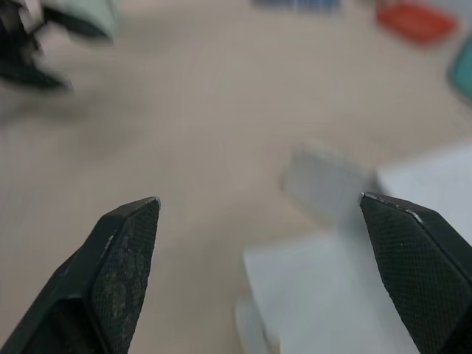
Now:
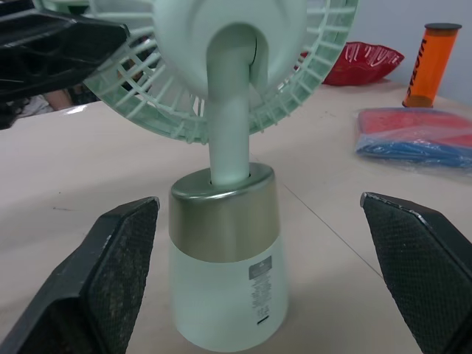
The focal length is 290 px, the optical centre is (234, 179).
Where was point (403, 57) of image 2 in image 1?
out of view
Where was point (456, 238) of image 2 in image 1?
on the gripper
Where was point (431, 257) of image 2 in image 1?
on the gripper
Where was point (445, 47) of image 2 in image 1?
out of view
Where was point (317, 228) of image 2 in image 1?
[233, 45]
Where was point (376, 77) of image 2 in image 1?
out of view
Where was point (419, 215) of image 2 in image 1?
on the gripper
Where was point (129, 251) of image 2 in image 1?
on the gripper
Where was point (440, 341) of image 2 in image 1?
on the gripper
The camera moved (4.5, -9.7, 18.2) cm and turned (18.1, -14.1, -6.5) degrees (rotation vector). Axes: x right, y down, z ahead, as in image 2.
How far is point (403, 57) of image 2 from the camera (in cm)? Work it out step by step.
Same point in image 1: out of view, so can't triangulate
Depth by eye ≈ 57.4 cm
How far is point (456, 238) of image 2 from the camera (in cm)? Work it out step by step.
Same point in image 1: it moves with the camera, so can't triangulate
Depth by eye ≈ 6.5 cm
